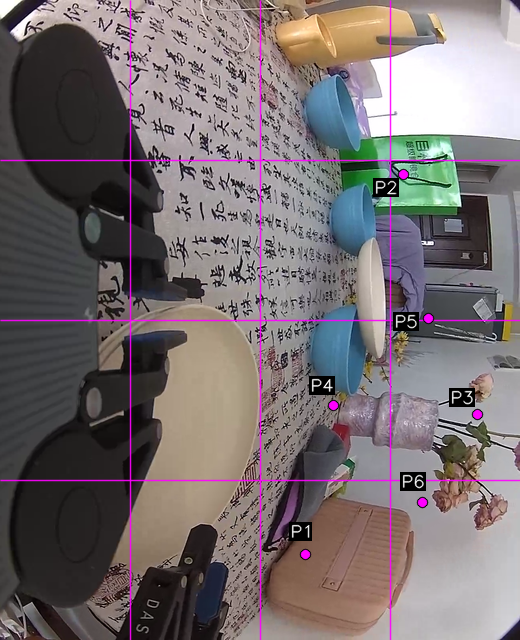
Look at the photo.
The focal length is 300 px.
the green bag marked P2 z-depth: 528 mm
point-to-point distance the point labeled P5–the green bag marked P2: 2662 mm
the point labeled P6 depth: 691 mm
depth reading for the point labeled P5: 2715 mm
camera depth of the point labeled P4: 601 mm
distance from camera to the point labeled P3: 1164 mm
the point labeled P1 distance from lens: 420 mm
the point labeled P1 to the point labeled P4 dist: 320 mm
